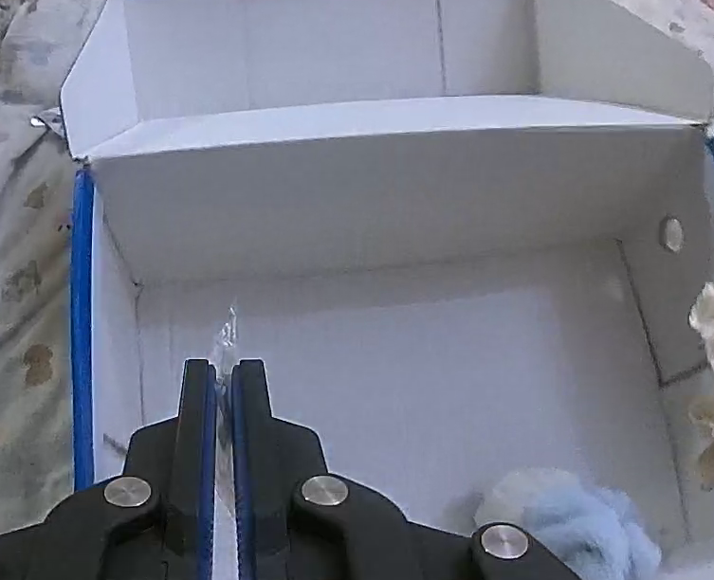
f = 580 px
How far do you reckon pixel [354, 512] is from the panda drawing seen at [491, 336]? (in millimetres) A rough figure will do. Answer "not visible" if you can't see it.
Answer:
not visible
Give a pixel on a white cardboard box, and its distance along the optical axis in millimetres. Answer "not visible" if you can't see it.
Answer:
[417, 163], 266 millimetres
